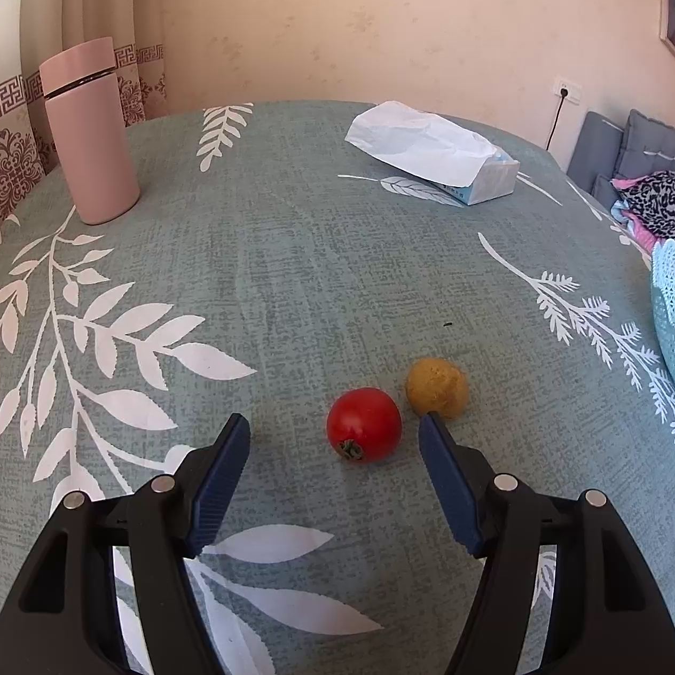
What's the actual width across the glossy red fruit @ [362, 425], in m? 0.028 m
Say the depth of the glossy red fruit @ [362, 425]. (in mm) 112 mm
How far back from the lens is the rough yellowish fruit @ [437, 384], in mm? 126 mm
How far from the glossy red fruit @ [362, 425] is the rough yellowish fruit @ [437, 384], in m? 0.036 m
